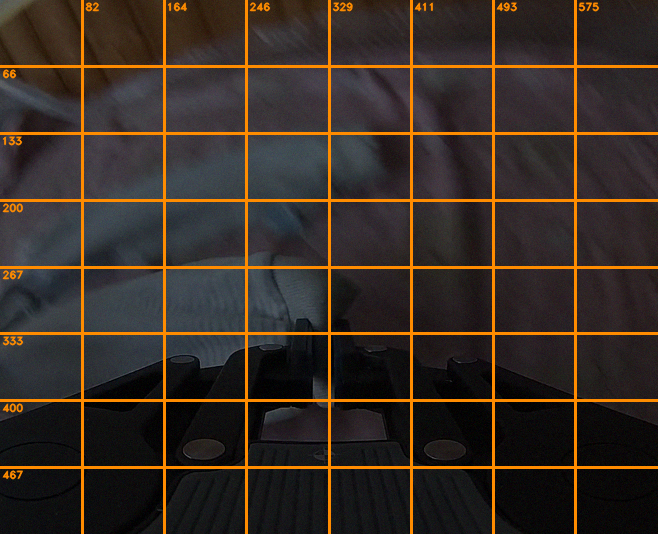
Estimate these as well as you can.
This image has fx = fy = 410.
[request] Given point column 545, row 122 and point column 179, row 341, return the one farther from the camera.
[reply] point column 545, row 122
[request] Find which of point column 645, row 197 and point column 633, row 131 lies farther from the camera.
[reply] Point column 633, row 131, it's more distant.
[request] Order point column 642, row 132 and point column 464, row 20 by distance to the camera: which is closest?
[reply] Looks like point column 642, row 132.
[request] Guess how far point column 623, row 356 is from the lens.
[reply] That's 17.0 centimetres.
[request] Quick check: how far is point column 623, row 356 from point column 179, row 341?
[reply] approx 22.2 centimetres
